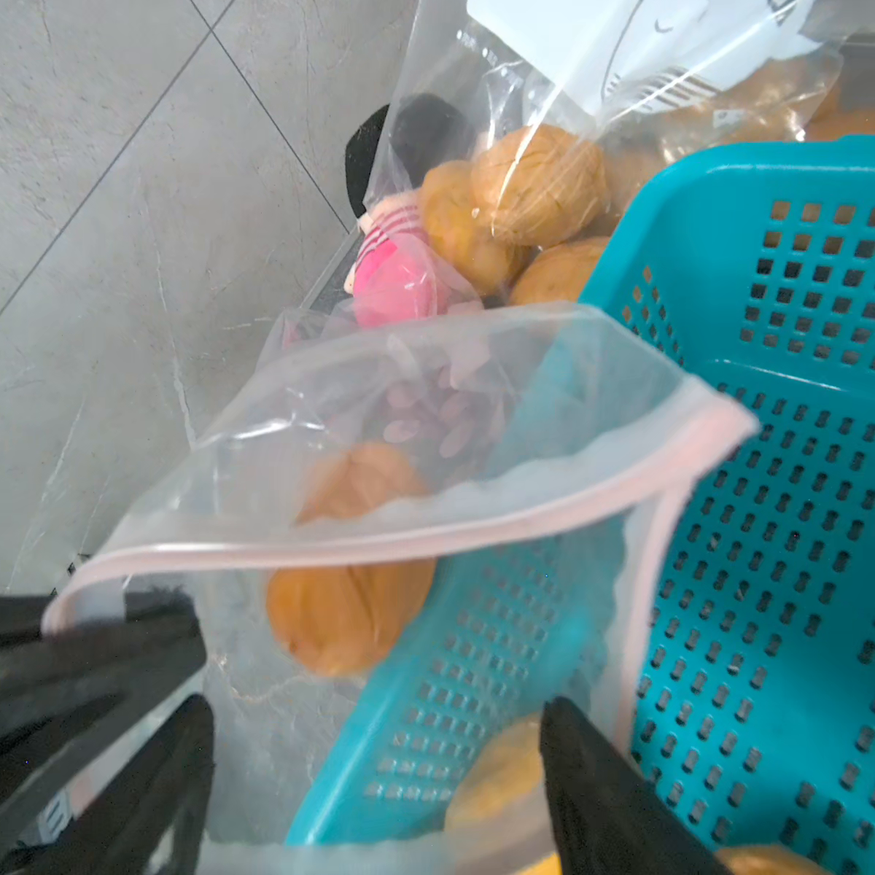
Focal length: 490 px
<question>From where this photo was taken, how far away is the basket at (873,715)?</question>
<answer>roughly 0.196m</answer>
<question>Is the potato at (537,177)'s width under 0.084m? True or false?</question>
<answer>true</answer>
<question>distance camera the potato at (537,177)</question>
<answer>roughly 0.236m</answer>
